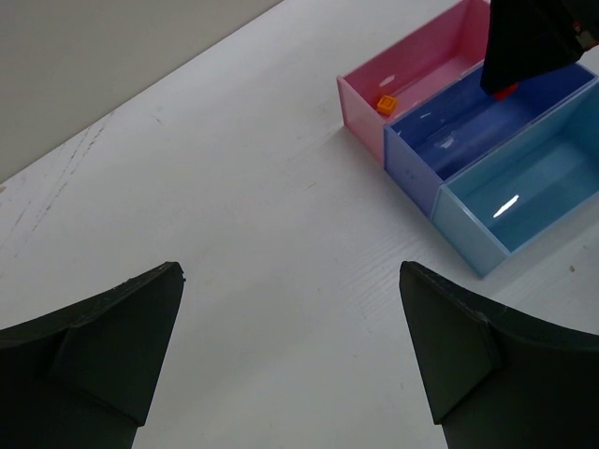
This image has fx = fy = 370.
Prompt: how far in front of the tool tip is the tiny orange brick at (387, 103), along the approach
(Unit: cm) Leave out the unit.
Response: 28

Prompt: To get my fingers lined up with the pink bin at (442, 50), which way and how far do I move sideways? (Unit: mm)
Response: right 163

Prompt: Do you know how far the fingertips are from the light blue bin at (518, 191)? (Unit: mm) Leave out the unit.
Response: 297

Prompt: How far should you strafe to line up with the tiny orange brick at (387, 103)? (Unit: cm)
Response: right 10

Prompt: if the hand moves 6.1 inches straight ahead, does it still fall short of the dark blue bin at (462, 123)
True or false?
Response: True.

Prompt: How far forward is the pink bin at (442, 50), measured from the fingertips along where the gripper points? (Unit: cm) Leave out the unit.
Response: 33

